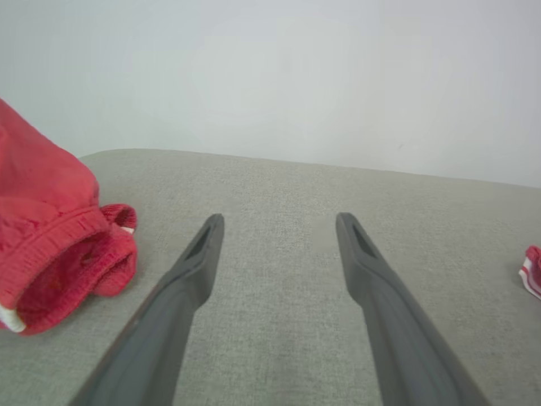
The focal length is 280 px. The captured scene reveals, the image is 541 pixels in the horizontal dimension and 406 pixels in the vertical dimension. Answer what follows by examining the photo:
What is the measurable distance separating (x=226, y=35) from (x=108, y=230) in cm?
45.1

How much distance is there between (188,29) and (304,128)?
0.931 ft

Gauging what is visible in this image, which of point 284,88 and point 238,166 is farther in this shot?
point 284,88

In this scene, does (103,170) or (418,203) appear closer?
(418,203)

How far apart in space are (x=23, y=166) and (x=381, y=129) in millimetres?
573

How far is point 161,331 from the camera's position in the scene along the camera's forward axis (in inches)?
2.54

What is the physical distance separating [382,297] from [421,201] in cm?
31.1

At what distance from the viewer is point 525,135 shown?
0.556m

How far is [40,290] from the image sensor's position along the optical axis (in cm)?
16.5

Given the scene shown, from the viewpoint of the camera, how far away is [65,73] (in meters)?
0.556

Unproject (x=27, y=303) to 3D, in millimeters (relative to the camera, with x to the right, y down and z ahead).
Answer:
(-144, 59, 156)

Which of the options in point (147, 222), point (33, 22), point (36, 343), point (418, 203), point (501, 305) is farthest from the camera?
point (33, 22)

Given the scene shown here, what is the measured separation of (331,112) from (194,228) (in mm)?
414

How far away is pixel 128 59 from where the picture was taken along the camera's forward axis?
21.17 inches

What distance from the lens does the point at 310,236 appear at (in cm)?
26.0

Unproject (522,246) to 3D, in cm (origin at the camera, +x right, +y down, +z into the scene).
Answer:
(26.4, 4.5, 26.9)

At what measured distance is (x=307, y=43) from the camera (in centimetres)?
50.8

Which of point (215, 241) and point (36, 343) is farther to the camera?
point (36, 343)

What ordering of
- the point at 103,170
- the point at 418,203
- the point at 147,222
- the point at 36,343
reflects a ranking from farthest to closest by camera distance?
1. the point at 103,170
2. the point at 418,203
3. the point at 147,222
4. the point at 36,343

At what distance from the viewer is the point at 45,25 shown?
20.36 inches

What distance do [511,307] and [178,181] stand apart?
358mm

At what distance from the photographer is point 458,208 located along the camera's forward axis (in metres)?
0.329

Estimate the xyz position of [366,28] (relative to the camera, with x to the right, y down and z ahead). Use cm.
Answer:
(17.1, -31.3, 49.0)
